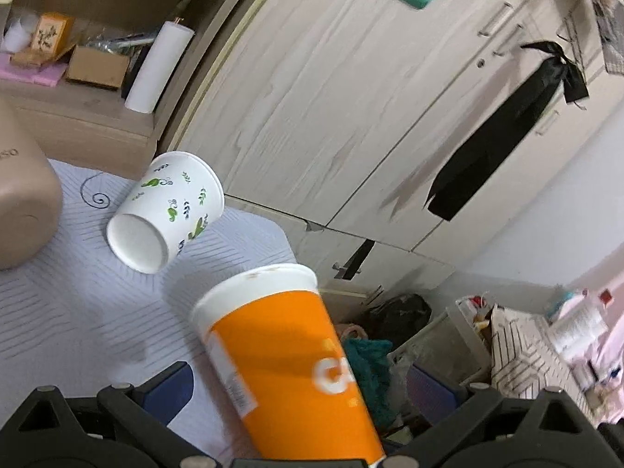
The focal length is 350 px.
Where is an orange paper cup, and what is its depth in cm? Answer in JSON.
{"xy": [265, 329], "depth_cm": 17.5}
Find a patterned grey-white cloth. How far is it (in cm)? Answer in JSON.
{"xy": [70, 319], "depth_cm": 17.6}
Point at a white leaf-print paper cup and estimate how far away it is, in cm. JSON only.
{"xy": [175, 200], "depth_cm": 21.9}
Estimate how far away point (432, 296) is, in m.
1.313
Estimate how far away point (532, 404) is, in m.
0.074
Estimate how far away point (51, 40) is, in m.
0.410
